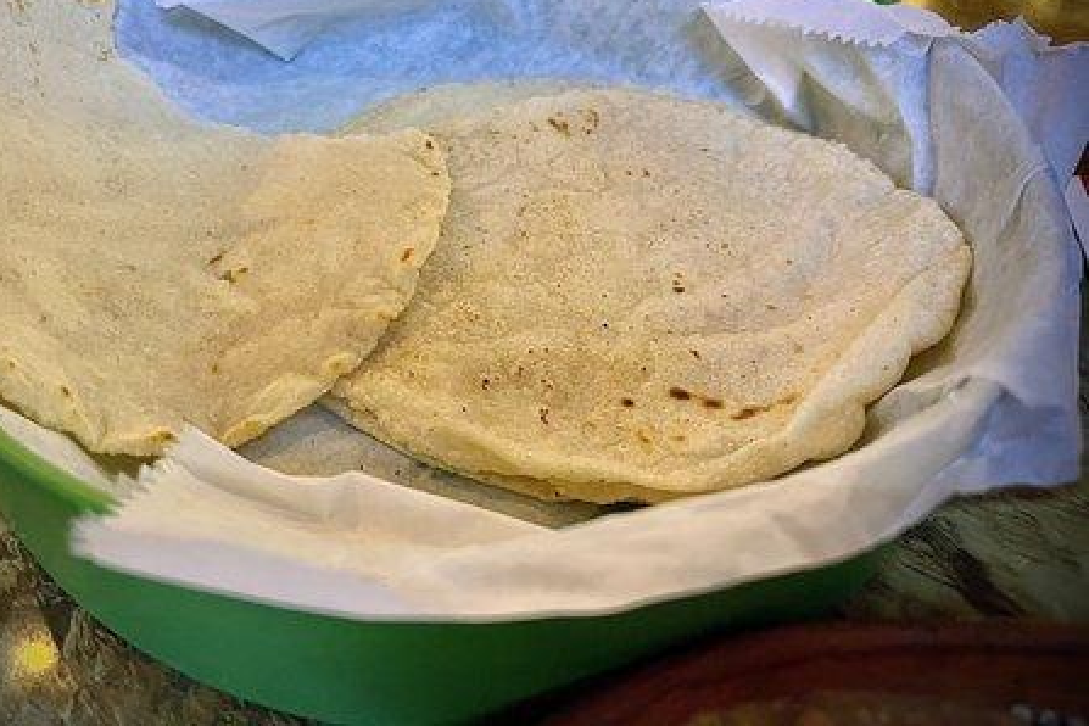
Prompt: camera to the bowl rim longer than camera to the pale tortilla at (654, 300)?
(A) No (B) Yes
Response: A

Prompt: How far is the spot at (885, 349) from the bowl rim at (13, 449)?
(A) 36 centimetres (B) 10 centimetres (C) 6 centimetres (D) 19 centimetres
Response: D

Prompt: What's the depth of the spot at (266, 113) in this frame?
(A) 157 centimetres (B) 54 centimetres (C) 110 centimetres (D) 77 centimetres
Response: B

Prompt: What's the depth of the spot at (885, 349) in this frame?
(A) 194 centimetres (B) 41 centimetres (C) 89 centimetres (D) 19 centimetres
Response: B

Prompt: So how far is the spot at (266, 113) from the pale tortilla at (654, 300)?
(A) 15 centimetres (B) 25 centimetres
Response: A

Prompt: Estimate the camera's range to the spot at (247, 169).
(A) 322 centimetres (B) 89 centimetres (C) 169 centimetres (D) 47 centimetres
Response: D

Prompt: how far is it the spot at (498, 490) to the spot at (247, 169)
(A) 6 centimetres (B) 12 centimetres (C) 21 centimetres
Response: B

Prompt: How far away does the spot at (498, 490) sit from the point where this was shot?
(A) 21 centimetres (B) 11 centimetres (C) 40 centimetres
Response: C

